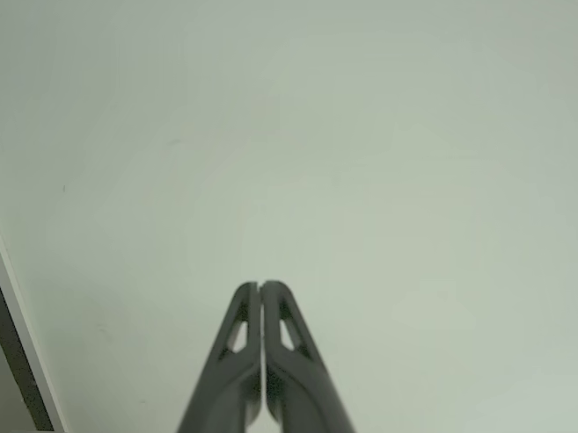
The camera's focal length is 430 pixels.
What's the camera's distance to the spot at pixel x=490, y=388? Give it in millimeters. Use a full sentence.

Along the camera's viewing axis, the spot at pixel x=490, y=388 is 852 mm out.

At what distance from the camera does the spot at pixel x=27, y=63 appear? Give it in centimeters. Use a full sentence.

The distance from the camera to the spot at pixel x=27, y=63 is 55.6 cm.

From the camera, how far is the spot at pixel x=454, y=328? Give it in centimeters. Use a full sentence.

Along the camera's viewing axis, the spot at pixel x=454, y=328 is 78.1 cm out.

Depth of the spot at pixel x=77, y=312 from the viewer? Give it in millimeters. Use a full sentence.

The spot at pixel x=77, y=312 appears at a camera distance of 733 mm.

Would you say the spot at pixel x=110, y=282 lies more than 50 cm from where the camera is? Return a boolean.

true

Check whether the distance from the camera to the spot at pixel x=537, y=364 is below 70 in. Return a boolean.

true

